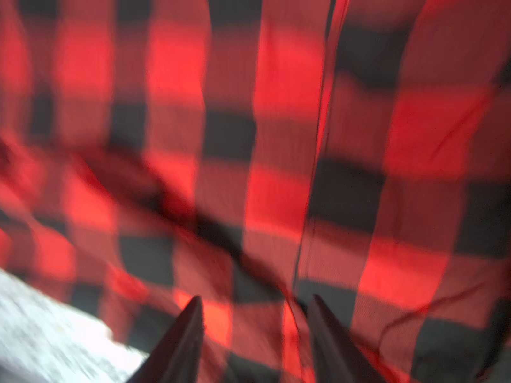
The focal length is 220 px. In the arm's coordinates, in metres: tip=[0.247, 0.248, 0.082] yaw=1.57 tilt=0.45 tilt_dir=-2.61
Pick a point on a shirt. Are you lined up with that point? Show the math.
Shirt: pixel (254, 154)
Going straight down, the gripper lands at: (275, 253)
Offset right in the image: about -0.013 m
Offset up in the image: about 0.066 m
Image right, in the arm's axes = (cos(yaw), sin(yaw)) = (cos(1.57), sin(1.57)) = (0.001, 1.000)
Image up, in the arm's axes = (-sin(yaw), cos(yaw)) = (-1.000, 0.001)
Move = offset right * image right + offset up * image up = -0.013 * (0.001, 1.000) + 0.066 * (-1.000, 0.001) = (-0.066, -0.013) m
Goal = tip + move = (0.247, 0.248) + (-0.066, -0.013) = (0.181, 0.235) m
Distance to move = sqrt((-0.066)^2 + (-0.013)^2) = 0.067 m
Lined up (within 0.02 m)? 0.067 >= 0.02, so no
